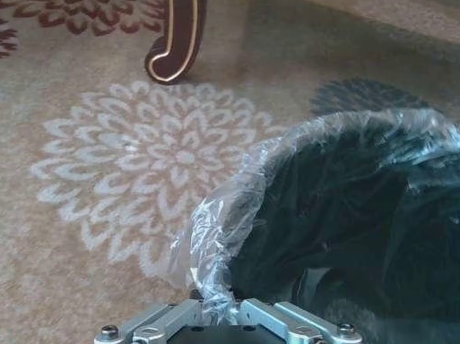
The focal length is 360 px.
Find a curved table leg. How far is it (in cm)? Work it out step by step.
Position in the image: (170, 57)
Edges: (164, 32), (199, 44)
Size in pixels = √((199 − 164)² + (44 − 32)²) = 37 px
Physical size ≈ 6.5 cm
Depth = focal length × physical size ÷ size in pixels = 360 × 6.5 ÷ 37 = 63.2 cm
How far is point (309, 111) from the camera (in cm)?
73.2
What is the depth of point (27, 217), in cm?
45.6
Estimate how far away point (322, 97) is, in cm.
77.4
